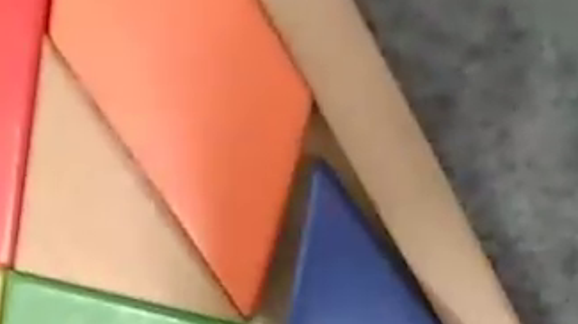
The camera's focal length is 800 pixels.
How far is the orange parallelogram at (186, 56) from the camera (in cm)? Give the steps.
Actual size ~ 2.7 cm
Endpoints: (99, 108), (262, 13)
Size in the image = sqrt((262 - 99)**2 + (108 - 13)**2) = 189 px
Depth = focal length * actual size / size in the image = 800 * 2.7 / 189 = 11.4 cm
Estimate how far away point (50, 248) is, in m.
0.12
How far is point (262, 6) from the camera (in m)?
0.10
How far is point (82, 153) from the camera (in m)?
0.12
